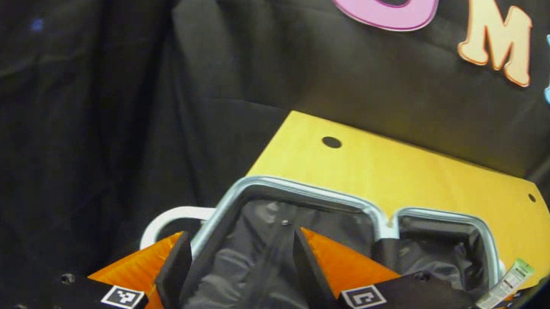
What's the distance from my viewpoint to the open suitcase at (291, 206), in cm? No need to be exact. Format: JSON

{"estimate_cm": 33}

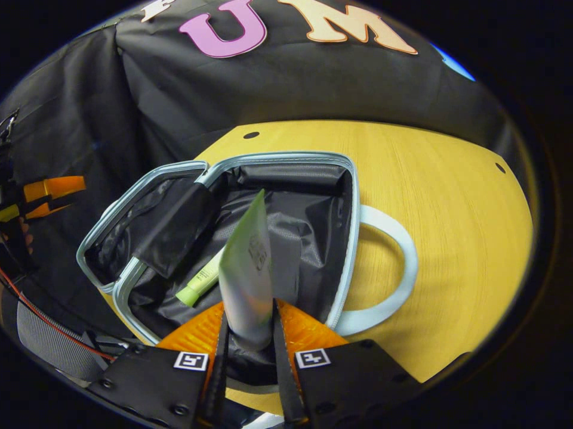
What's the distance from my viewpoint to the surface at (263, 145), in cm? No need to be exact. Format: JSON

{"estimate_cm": 47}

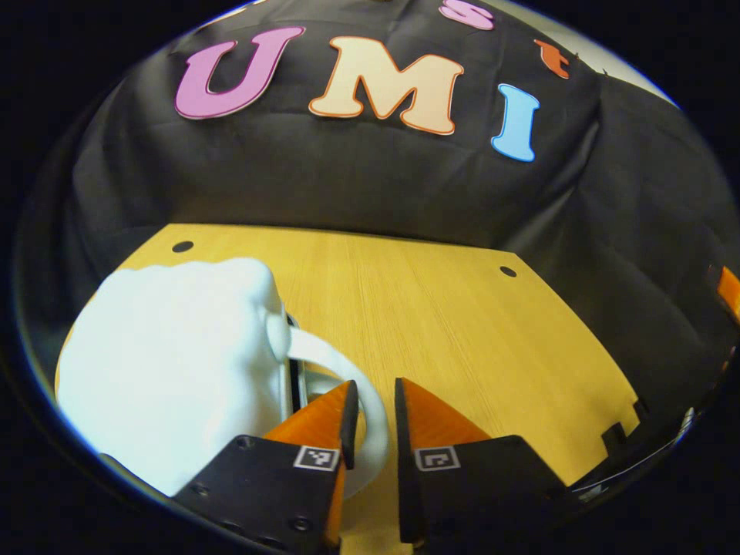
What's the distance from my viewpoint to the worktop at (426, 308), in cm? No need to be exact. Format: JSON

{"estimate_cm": 43}

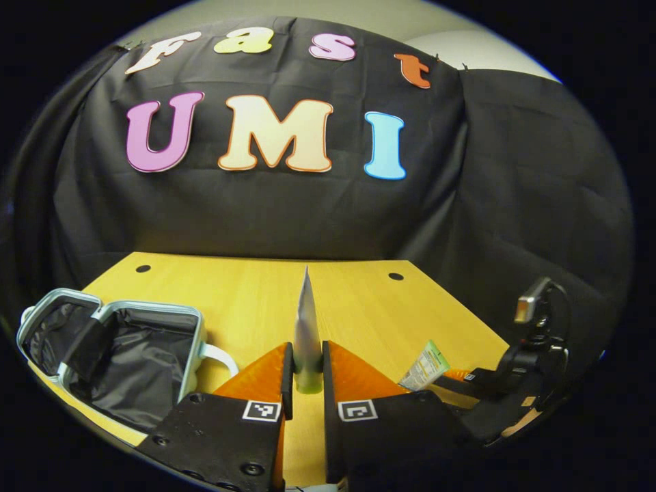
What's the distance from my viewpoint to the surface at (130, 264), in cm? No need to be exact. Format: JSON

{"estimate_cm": 51}

